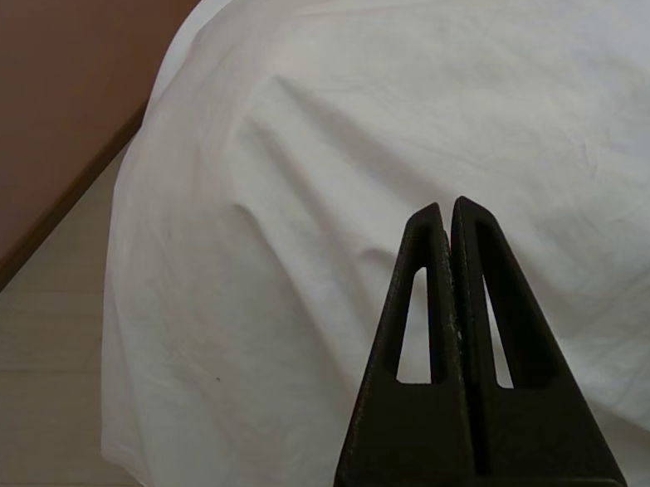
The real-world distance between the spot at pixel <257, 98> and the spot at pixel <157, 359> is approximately 182 mm.
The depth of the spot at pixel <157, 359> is 360 mm.
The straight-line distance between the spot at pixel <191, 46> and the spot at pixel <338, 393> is 303 mm.
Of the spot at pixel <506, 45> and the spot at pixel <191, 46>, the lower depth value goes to the spot at pixel <506, 45>.
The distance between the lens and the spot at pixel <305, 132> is 279 mm.
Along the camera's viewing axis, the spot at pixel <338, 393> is 347 mm out.
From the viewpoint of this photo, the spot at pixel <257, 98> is 281 mm away.
